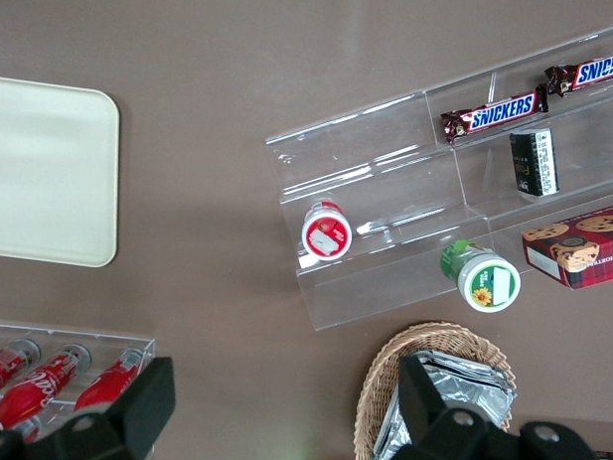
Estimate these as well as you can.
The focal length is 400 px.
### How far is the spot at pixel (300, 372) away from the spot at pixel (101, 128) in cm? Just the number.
45.8

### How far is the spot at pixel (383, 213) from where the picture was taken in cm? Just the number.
55.9

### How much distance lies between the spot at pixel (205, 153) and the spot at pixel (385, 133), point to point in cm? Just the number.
25.1

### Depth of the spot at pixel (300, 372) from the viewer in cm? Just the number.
61.8

